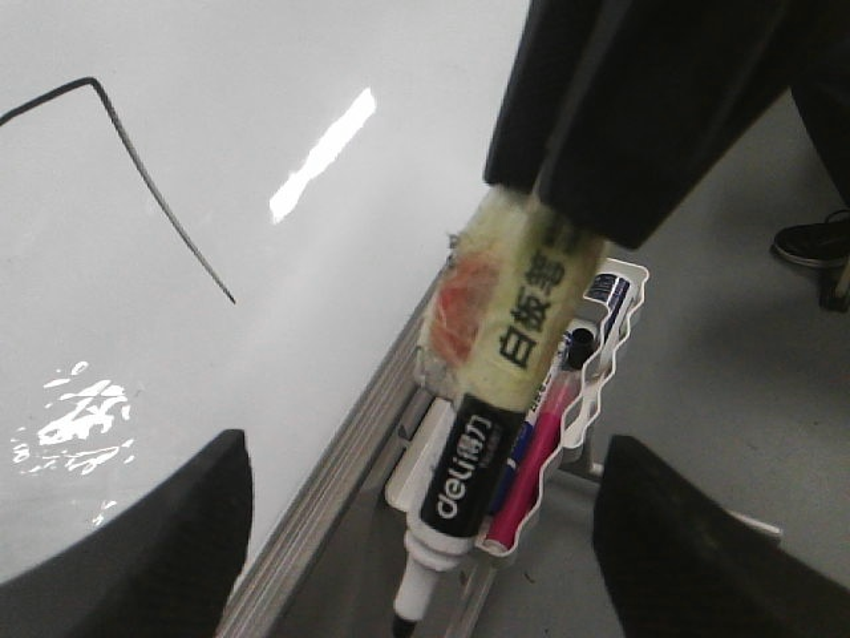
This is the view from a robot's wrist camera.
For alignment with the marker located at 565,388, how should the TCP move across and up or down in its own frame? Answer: Right 10.1 cm, down 14.9 cm
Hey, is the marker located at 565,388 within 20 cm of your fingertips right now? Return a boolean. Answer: False
